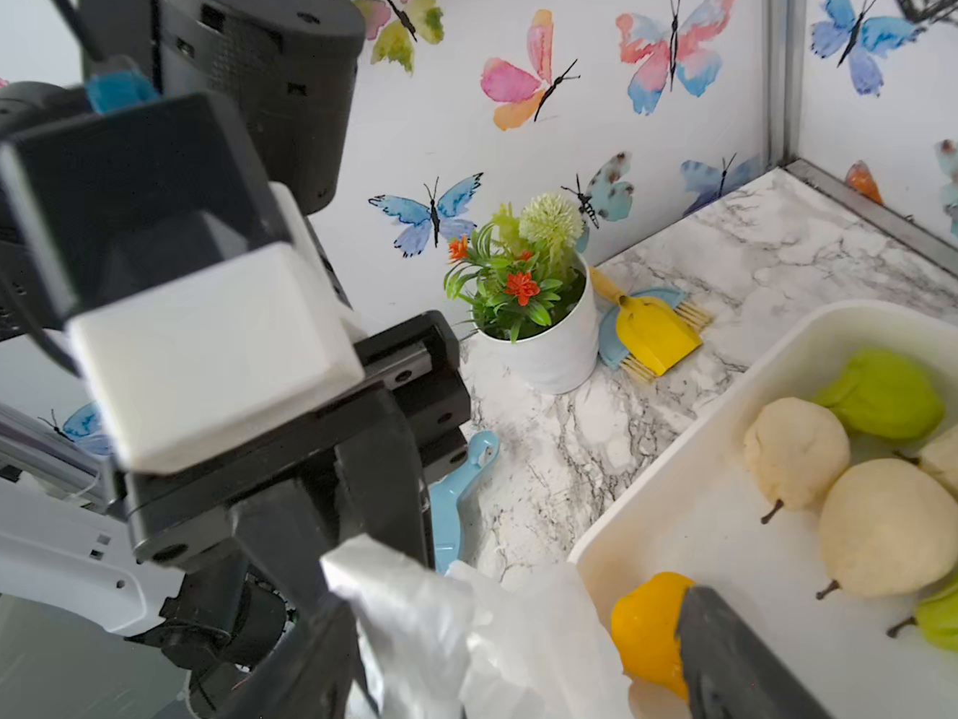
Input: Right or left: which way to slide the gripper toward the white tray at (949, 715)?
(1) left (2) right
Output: 2
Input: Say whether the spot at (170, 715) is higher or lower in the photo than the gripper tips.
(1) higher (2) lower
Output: 2
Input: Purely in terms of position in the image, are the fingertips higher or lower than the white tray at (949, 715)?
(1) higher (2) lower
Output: 1
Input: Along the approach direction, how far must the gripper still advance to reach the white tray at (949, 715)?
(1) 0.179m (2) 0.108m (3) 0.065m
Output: 2
